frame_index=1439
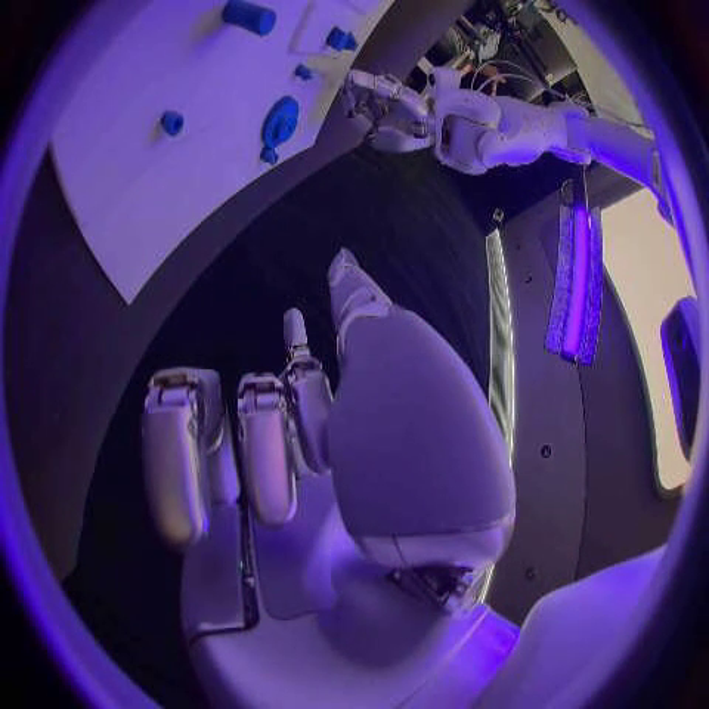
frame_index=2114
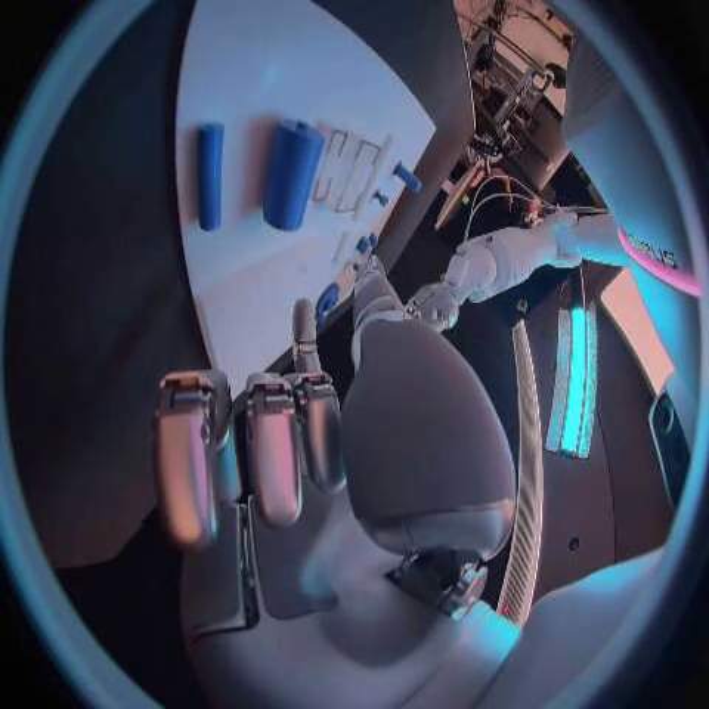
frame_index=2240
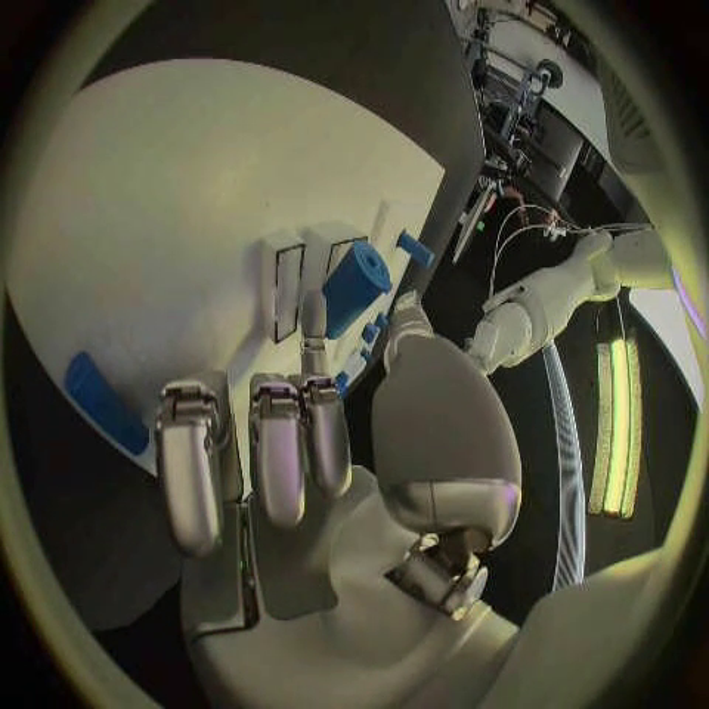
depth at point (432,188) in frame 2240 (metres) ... 0.2
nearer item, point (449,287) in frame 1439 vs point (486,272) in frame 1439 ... point (449,287) in frame 1439
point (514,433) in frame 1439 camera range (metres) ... 1.3
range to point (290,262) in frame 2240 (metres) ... 0.1
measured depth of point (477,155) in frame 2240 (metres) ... 0.3
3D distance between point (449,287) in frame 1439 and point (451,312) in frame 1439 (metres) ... 0.2
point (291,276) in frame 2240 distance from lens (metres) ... 0.1
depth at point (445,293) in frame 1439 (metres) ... 1.4
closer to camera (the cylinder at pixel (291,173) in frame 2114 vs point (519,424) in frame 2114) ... cylinder at pixel (291,173) in frame 2114
